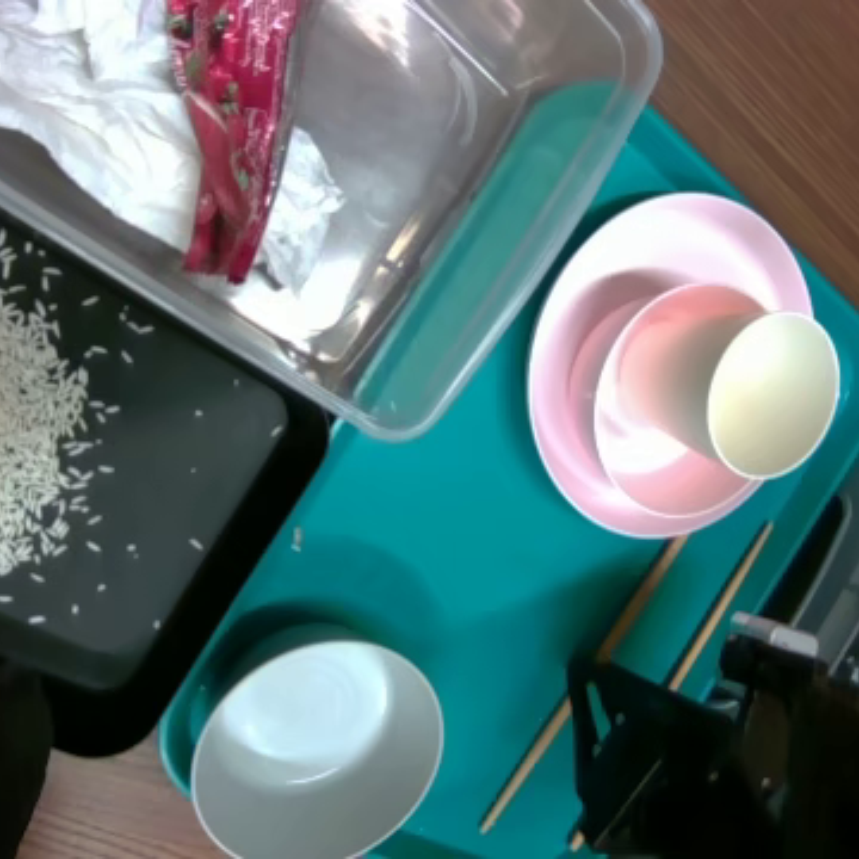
<question>Would the centre of the photo get closer to the cup if the cup were nudged slightly leftward?</question>
<answer>Yes.</answer>
<question>Which side edge of the image, left or right, would the white napkin near (46, 70) reach if pushed sideways along the longest route out?</question>
<answer>Right.</answer>
<question>Two claims: the red wrapper is to the left of the cup, or the red wrapper is to the right of the cup, from the camera's view. Which direction appears in the false claim: left or right?</question>
<answer>Right.</answer>
<question>Scanning this image right to left, as in Arabic, would you reach the red wrapper after or before the centre?</question>
<answer>After.</answer>
